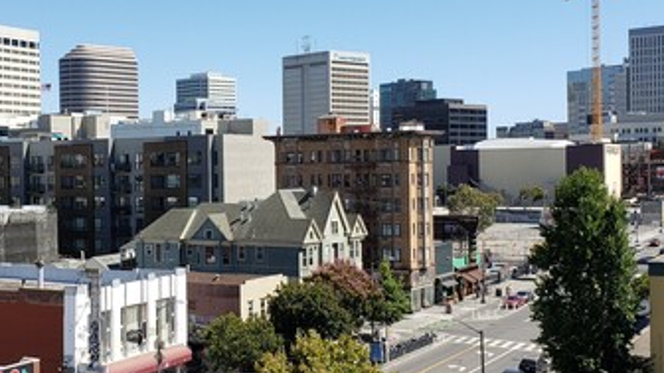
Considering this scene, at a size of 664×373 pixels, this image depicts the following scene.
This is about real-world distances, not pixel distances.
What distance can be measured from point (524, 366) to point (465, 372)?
4.08 metres

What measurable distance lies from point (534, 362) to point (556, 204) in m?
22.3

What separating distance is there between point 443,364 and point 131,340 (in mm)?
25813

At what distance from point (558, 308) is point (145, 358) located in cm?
2392

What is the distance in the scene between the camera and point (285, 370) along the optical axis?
3045 cm

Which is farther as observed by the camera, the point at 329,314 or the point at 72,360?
the point at 329,314

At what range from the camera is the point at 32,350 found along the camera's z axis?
55.2m

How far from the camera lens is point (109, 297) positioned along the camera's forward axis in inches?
2200

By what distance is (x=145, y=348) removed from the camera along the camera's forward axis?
195ft

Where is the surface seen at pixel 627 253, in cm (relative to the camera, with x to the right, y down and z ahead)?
(1447, 333, 5128)

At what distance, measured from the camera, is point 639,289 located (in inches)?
2131

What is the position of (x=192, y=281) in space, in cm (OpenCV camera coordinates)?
(-1048, 715, 7445)

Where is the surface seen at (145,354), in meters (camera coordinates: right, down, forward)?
(-11.20, 10.11, 59.13)

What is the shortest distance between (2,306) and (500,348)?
41.8 metres

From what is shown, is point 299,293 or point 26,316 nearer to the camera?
point 26,316

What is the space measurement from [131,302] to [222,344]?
627 cm

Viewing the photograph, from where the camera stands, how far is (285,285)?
70.1m

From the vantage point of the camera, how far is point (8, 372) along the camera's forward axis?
49.2 metres

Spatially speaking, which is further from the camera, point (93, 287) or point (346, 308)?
point (346, 308)

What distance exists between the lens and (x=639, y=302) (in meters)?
52.3

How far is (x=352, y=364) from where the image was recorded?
31501 mm
